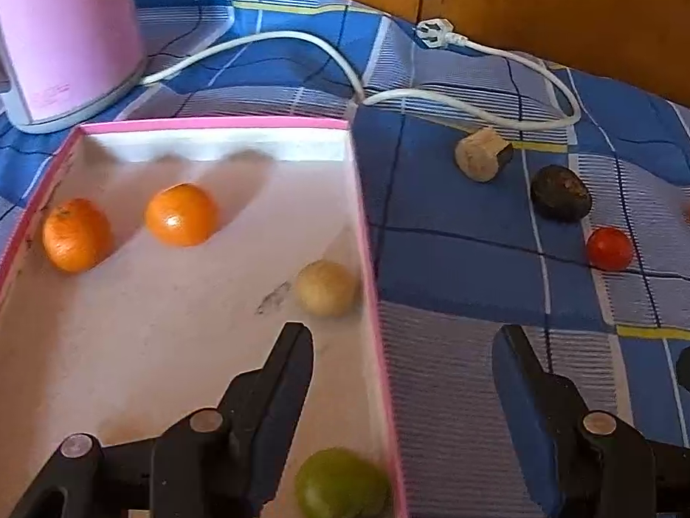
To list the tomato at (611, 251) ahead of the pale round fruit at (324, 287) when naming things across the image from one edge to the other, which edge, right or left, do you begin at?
right
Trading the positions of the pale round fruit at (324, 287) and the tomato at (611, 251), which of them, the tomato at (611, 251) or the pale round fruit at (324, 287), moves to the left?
the tomato
